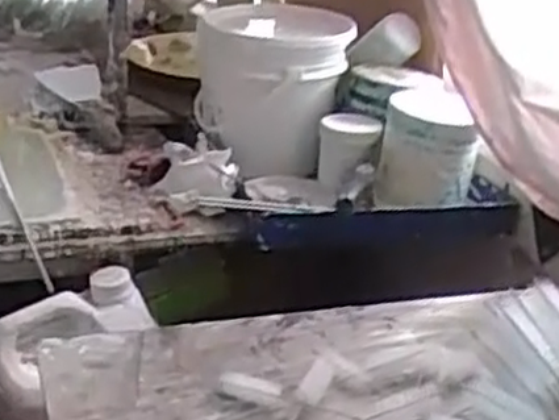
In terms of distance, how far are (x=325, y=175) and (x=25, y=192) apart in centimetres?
35.2

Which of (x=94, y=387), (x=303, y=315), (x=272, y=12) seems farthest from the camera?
(x=272, y=12)

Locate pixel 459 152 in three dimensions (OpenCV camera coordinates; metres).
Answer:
(0.195, -0.063, 1.023)

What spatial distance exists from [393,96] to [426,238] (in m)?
0.171

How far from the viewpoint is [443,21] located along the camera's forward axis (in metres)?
1.013

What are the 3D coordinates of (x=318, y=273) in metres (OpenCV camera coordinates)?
(0.049, 0.079, 1.174)

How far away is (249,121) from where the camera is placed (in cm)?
113.4

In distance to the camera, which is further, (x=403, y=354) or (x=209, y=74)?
(x=209, y=74)

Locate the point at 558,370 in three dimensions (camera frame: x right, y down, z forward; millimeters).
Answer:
(174, 101, 591)

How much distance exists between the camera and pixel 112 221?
1009 millimetres

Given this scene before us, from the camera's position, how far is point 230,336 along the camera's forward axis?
812 millimetres

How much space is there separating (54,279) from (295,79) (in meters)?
0.359

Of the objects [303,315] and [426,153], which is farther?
[426,153]

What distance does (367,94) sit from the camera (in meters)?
1.099

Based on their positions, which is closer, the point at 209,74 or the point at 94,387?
the point at 94,387

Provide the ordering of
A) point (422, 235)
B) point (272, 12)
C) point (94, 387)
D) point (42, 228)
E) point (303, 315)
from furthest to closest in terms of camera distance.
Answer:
point (272, 12), point (422, 235), point (42, 228), point (303, 315), point (94, 387)

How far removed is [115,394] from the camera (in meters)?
0.725

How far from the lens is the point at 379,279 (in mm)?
1162

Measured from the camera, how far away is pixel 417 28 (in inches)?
44.28

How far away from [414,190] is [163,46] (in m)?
0.565

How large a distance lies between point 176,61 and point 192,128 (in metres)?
0.271

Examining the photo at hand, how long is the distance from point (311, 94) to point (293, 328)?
1.255 ft

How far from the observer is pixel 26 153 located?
1163 mm
